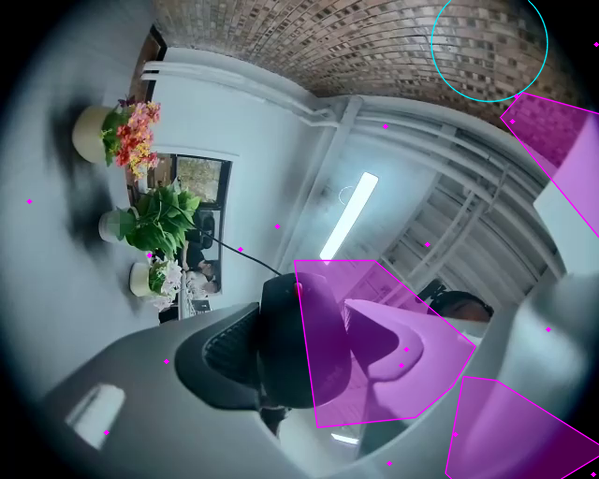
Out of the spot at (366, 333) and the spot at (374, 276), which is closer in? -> The spot at (366, 333)
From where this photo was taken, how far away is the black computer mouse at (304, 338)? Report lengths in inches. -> Around 3.2 inches
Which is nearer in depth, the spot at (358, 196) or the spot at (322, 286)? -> The spot at (322, 286)
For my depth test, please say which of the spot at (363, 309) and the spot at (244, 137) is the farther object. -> The spot at (244, 137)
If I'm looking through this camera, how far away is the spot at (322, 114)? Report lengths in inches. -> Around 67.1 inches
